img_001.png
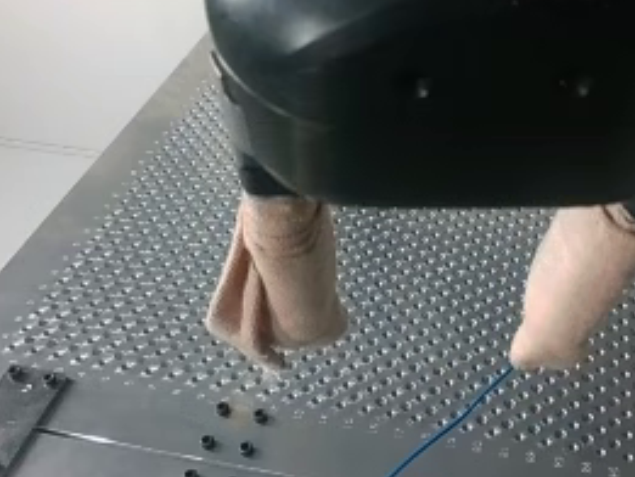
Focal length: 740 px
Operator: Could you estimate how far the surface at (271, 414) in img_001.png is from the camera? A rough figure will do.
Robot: 570 millimetres.
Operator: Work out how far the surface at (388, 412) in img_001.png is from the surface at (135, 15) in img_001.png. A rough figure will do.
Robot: 1345 millimetres.
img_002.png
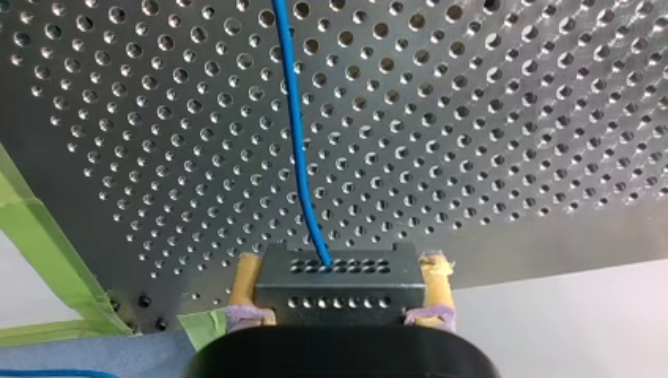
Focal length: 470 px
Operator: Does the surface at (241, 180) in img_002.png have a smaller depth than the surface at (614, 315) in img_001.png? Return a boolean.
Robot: True
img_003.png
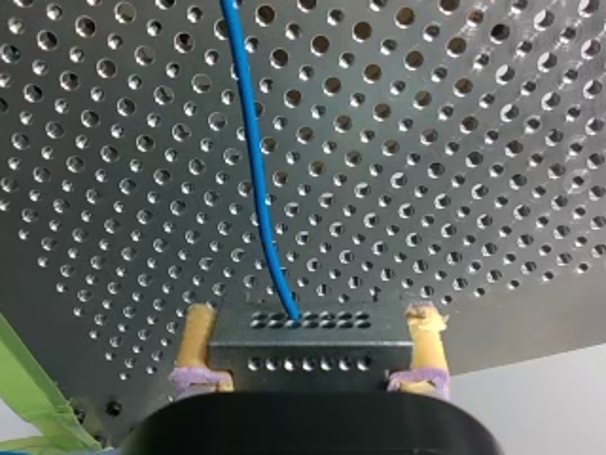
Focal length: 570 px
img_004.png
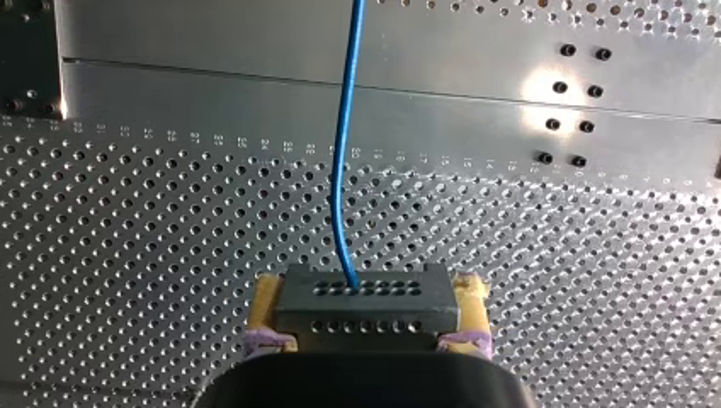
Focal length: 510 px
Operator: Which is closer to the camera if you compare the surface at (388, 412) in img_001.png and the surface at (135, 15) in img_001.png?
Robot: The surface at (388, 412) in img_001.png.
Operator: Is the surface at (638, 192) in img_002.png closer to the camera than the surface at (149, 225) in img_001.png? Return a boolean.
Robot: True
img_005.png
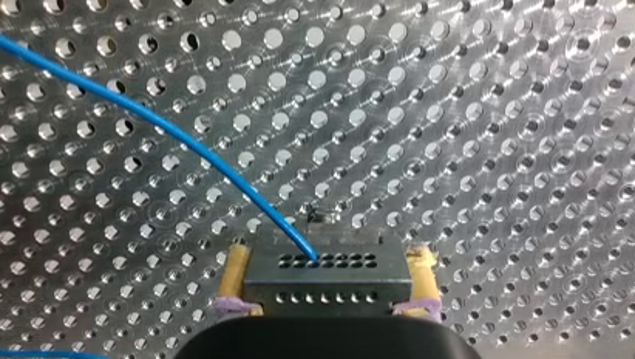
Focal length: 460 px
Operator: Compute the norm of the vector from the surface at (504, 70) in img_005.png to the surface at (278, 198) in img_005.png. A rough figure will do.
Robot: 140 millimetres.
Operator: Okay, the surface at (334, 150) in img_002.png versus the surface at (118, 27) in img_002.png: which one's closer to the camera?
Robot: The surface at (118, 27) in img_002.png.
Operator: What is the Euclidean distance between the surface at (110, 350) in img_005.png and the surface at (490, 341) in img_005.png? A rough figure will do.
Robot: 249 millimetres.
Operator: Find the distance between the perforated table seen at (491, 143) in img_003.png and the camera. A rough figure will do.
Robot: 296 millimetres.
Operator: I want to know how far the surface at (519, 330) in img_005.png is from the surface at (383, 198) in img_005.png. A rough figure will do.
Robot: 136 millimetres.
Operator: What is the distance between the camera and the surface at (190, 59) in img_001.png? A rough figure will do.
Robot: 1017 millimetres.
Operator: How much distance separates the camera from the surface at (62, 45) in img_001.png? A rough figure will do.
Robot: 1793 millimetres.
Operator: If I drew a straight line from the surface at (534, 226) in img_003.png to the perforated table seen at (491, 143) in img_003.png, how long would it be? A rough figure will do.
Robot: 61 millimetres.
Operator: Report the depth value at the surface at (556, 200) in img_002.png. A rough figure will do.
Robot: 335 millimetres.
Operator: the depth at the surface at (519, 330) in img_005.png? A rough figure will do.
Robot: 308 millimetres.
